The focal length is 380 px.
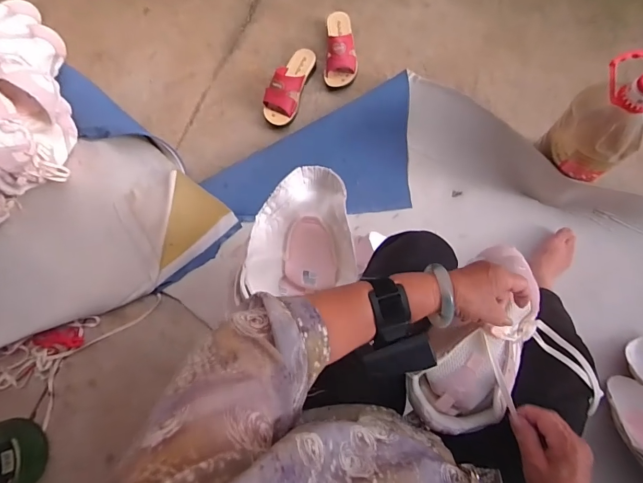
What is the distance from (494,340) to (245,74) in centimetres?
97.3

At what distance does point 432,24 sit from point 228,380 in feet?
3.800

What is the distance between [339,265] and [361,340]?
19.9 cm

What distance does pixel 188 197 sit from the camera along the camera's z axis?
96.5cm

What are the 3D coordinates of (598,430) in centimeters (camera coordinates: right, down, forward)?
(59.0, 40.2, 77.1)

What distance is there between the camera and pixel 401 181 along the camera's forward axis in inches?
37.40

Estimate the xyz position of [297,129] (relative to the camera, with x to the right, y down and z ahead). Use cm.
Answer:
(-6.1, -29.4, 101.7)

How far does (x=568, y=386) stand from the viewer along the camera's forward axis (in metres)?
0.458

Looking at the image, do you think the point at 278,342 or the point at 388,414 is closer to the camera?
the point at 278,342

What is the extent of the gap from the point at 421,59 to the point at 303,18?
0.368 m

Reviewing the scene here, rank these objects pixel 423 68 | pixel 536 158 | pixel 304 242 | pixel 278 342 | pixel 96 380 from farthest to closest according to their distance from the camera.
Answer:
pixel 423 68
pixel 96 380
pixel 536 158
pixel 304 242
pixel 278 342

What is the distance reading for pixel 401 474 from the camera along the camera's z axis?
11.25 inches

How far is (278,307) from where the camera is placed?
1.135 ft

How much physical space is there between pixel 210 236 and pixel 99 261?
0.914ft

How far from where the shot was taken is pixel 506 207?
89.1 centimetres

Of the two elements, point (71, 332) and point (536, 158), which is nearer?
point (536, 158)

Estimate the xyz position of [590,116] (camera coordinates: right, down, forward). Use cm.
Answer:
(51.3, -23.7, 69.3)

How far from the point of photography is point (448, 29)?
109.5 cm

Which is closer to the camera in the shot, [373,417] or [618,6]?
[373,417]

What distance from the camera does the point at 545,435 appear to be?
38.0 cm

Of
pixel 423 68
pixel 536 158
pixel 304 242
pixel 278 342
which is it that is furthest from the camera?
pixel 423 68

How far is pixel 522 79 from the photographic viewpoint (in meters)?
1.062

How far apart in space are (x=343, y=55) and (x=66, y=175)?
0.776m
